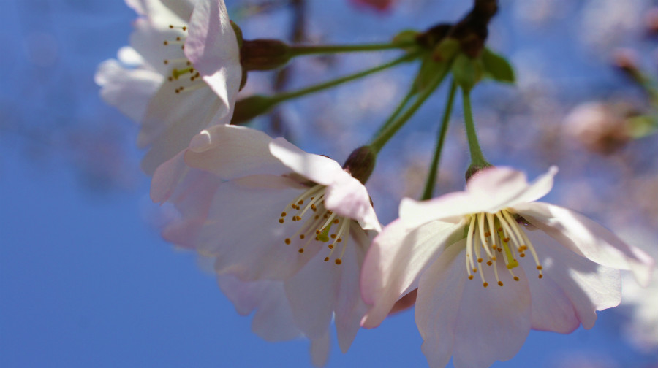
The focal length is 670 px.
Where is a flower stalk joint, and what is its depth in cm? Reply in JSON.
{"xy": [264, 54], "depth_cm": 8.6}
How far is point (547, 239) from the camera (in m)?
0.08
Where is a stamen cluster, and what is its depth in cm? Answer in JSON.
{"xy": [496, 244], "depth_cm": 7.9}
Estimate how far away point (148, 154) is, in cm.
8.3
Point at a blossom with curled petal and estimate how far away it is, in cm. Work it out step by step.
Position in the image: (274, 222)
Edges: (182, 152), (364, 305)
Apparent size = sqrt((364 - 182)**2 + (305 - 152)**2) = 238 px
Real size ~ 2.8 cm
Distance = focal length * real size / apparent size = 670 * 2.8 / 238 = 7.9 cm
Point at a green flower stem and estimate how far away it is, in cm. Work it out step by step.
Position in the image: (338, 80)
Edges: (270, 101), (417, 55)
Apparent size = sqrt((417 - 270)**2 + (101 - 55)**2) = 154 px
Real size ~ 2.2 cm
Distance = focal length * real size / apparent size = 670 * 2.2 / 154 = 9.6 cm
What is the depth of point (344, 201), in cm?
6.4
